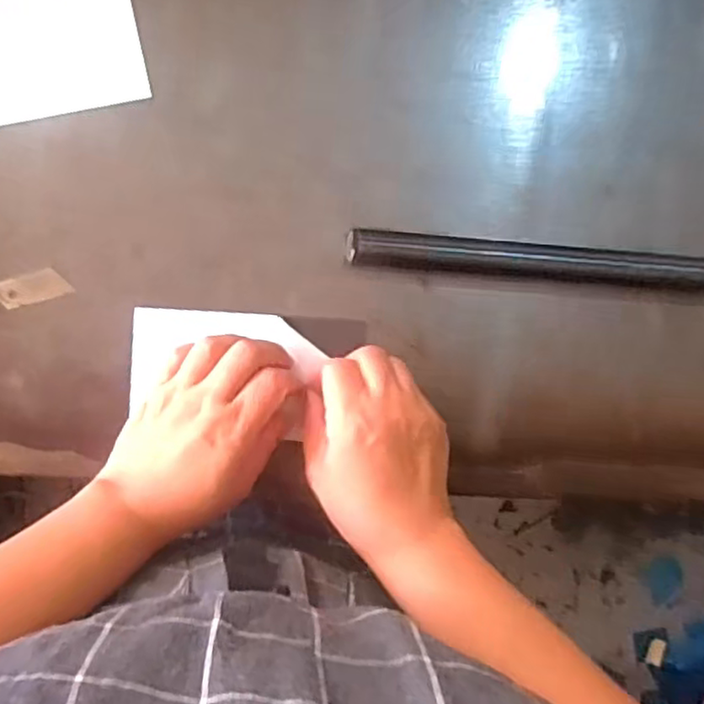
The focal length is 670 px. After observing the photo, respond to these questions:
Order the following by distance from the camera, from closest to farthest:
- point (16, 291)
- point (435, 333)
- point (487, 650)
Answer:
point (487, 650), point (16, 291), point (435, 333)

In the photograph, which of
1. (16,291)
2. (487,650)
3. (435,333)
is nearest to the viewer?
(487,650)

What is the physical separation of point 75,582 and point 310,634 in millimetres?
142

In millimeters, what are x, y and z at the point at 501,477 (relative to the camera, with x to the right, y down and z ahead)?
(99, 86, 478)

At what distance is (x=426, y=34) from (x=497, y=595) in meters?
0.345

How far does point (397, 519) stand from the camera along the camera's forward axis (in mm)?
379

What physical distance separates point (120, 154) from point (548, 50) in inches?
11.34

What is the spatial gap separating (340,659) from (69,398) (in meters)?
0.259

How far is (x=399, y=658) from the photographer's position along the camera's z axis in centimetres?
24.2

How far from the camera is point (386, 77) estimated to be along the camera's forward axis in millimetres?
442

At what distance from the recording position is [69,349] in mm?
410

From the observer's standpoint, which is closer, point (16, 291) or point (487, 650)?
point (487, 650)

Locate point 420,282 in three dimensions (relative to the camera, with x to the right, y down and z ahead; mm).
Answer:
(42, -45, 448)

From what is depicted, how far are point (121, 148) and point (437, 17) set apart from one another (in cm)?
22.0

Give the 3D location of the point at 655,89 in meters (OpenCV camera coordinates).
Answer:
(0.199, -0.176, 0.483)

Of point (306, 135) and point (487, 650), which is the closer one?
point (487, 650)

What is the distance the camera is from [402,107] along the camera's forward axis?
0.447m

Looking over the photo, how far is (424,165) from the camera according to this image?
0.456 m

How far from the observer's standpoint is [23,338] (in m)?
0.405

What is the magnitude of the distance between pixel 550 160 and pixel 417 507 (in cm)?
25.4

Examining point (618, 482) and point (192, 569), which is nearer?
point (192, 569)

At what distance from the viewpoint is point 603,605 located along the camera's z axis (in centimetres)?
138.8

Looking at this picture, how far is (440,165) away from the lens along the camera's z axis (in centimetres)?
45.9
